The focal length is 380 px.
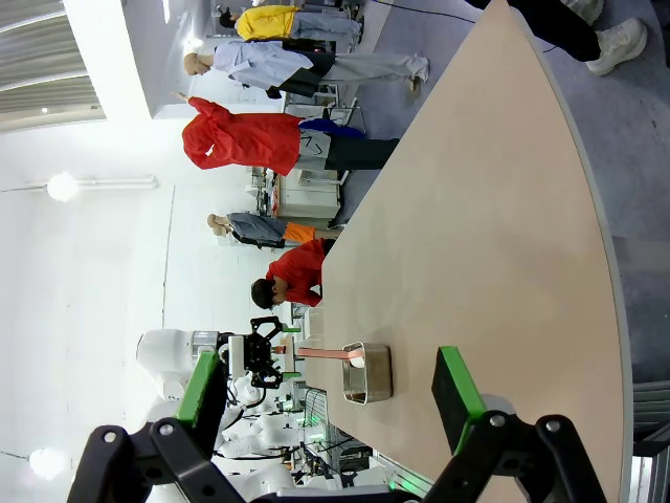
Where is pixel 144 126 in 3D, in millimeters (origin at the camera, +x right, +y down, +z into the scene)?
(-2345, -1630, 4060)

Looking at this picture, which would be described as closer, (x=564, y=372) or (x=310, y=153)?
(x=564, y=372)

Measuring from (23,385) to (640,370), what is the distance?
5708 millimetres

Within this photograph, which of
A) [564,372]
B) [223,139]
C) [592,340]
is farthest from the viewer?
[223,139]

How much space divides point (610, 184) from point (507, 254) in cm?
104.2

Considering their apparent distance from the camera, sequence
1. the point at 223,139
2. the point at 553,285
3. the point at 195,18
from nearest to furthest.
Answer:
the point at 553,285 → the point at 223,139 → the point at 195,18

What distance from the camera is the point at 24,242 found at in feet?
13.12

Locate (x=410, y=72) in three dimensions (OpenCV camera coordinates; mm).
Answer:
(526, -1306, 2412)

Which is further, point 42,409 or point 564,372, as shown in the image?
point 42,409

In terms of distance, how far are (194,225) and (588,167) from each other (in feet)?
17.22

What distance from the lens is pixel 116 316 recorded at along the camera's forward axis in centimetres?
425.0

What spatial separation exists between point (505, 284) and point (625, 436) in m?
0.22

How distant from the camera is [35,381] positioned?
3535mm

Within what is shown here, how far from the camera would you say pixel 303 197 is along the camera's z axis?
476.7 centimetres

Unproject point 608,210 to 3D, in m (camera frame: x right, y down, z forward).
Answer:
(0.948, -0.170, 1.072)

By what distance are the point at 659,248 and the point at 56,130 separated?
5.58m

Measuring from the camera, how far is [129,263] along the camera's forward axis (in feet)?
14.83

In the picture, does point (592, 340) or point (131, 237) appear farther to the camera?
point (131, 237)

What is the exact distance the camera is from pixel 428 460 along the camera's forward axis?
0.53 meters

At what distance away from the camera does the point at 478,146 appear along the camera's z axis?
446 mm

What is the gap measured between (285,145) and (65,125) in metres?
3.31

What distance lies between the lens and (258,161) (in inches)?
105.59

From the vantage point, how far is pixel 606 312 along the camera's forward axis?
0.826ft
